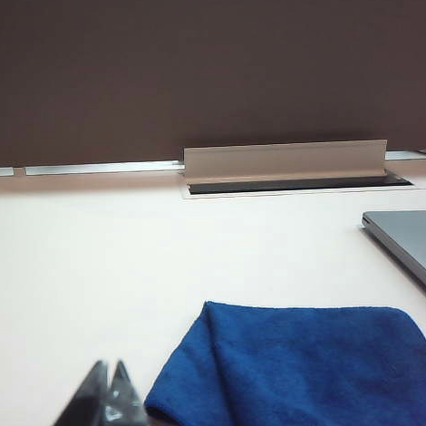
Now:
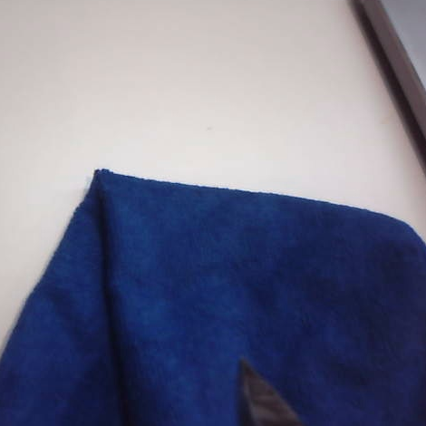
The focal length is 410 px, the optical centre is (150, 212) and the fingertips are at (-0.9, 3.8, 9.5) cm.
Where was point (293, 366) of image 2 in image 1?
[334, 385]
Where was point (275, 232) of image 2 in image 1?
[314, 323]
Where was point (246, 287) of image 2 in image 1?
[300, 350]
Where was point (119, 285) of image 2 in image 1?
[219, 343]
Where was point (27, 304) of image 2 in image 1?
[171, 354]
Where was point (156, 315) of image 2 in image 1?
[242, 357]
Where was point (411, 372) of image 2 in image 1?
[421, 385]
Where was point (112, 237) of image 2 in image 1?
[215, 325]
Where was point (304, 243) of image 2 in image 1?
[333, 326]
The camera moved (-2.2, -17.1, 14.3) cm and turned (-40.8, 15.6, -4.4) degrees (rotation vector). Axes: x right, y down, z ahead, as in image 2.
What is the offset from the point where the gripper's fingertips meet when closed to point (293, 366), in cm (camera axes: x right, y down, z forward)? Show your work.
Same point in image 1: (334, 385)
Lens distortion: small
With the camera's turn undone = (334, 385) rotated by (40.8, -15.6, 4.4) degrees = (203, 85)
Parallax in y = 85 - 366 = -281 px
Pixels from centre = 85 - 212 = -127 px
Depth = (focal length * move down - pixels from centre * move ahead) / parallax = (410 * (-17.1) - (-127) * 14.3) / (-281) = (-7011 - (-1816.1)) / (-281) = -5194.9 / (-281) = 18.5 cm
Right of the camera = (x - centre x) * depth / focal length = (293 - 150) * 18.5 / 410 = 6.5 cm
Down from the camera = (y - centre y) * depth / focal length = (366 - 212) * 18.5 / 410 = 6.9 cm
Offset = (right, down, depth) - fingertips = (6.5, 6.9, 18.5) - (-0.9, 3.8, 9.5) = (7.4, 3.1, 9.0) cm
Would closing now pinch that exact spot? no
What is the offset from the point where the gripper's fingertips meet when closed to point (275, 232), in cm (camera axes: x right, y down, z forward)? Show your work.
Same point in image 1: (314, 323)
Lens distortion: small
With the camera's turn undone = (314, 323) rotated by (40.8, -15.6, 4.4) degrees = (199, 25)
Parallax in y = 25 - 232 = -207 px
Pixels from centre = 25 - 212 = -187 px
Depth = (focal length * move down - pixels from centre * move ahead) / parallax = (410 * (-17.1) - (-187) * 14.3) / (-207) = (-7011 - (-2674.1)) / (-207) = -4336.9 / (-207) = 21.0 cm
Right of the camera = (x - centre x) * depth / focal length = (275 - 150) * 21.0 / 410 = 6.4 cm
Down from the camera = (y - centre y) * depth / focal length = (232 - 212) * 21.0 / 410 = 1.0 cm
Offset = (right, down, depth) - fingertips = (6.4, 1.0, 21.0) - (-0.9, 3.8, 9.5) = (7.3, -2.8, 11.5) cm
Would closing now pinch that exact spot? no
